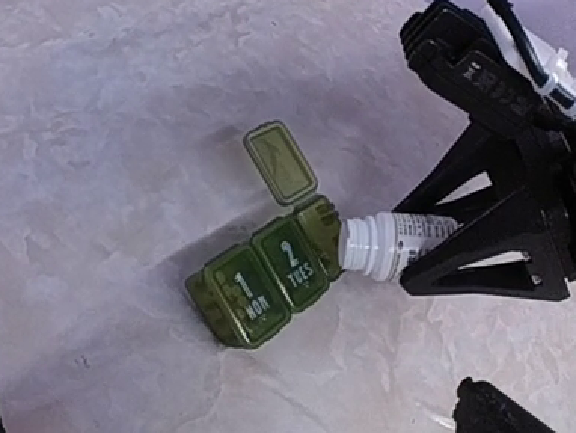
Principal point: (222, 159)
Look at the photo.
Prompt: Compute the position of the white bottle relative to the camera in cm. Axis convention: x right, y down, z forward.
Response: [7.2, 4.0, 23.6]

